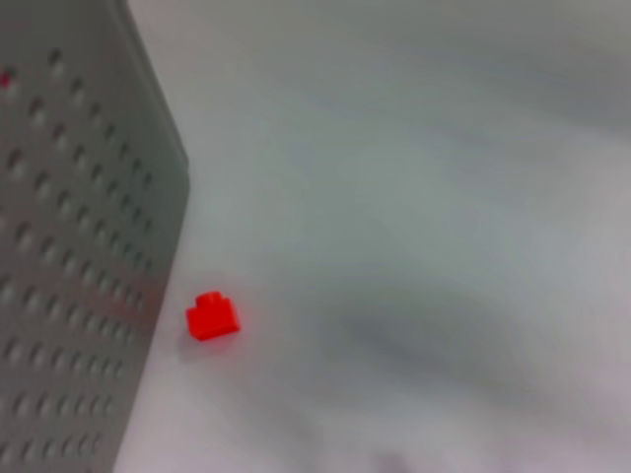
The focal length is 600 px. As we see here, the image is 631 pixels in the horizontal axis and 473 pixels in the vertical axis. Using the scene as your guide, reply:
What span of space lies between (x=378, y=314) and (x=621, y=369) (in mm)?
86

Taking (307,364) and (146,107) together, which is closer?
(146,107)

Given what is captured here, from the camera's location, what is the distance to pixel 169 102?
0.794 feet

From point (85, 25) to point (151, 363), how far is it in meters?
0.13

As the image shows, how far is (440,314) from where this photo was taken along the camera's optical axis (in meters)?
0.22

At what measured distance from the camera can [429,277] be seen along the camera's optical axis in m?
0.22

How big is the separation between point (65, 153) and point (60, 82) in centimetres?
1.4

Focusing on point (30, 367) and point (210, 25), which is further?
point (210, 25)

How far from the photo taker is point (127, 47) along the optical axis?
0.468ft

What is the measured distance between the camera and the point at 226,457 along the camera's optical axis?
205mm

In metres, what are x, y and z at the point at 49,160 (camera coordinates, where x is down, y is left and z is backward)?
(-0.016, 0.050, -0.116)

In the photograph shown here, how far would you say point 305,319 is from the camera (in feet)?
0.71

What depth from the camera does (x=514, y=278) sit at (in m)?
0.22

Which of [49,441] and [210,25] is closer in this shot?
[49,441]

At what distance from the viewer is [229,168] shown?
0.23 meters

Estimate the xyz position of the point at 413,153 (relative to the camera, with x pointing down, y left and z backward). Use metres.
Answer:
(-0.034, -0.041, -0.235)

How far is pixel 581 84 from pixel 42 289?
0.21m

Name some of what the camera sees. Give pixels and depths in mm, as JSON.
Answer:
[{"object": "red block", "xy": [212, 314], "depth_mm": 205}, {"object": "bin wall", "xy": [69, 246], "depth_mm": 132}]
